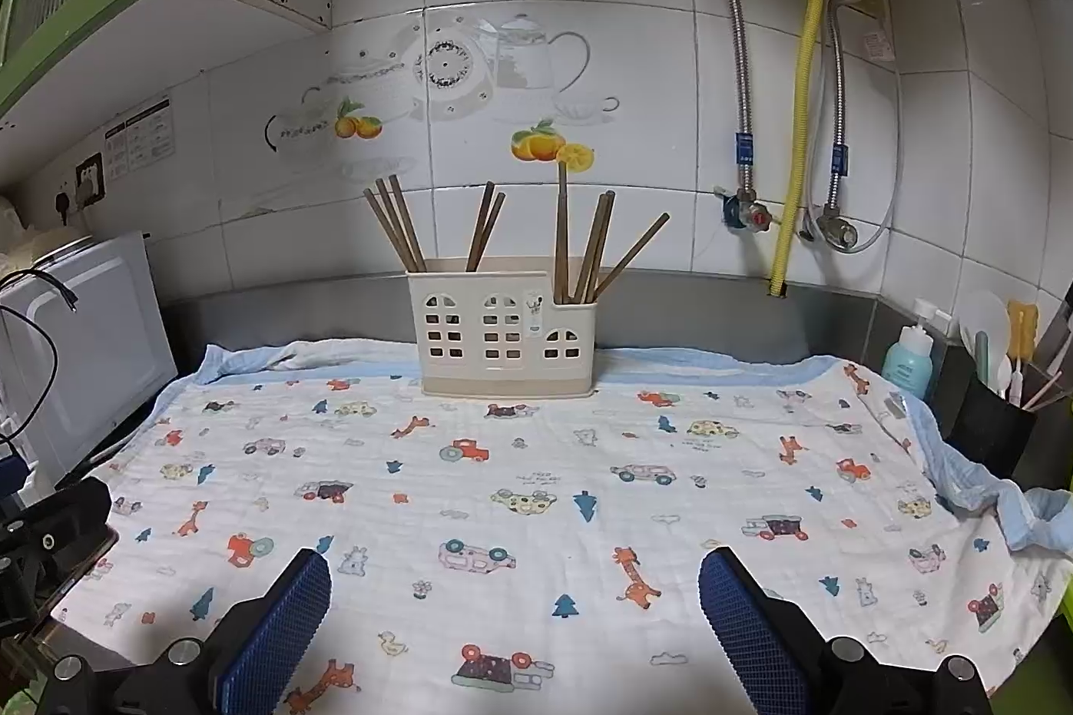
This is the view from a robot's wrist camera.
The patterned cloth has a depth from the camera of 27.0 cm.
Edge to edge, the holder at x=493, y=335 spans 18.9 cm.
The segment joining the holder at x=493, y=335 and the white appliance at x=113, y=349 has a length of 52.1 cm.
Looking through the camera, the holder at x=493, y=335 is about 48.7 cm away.
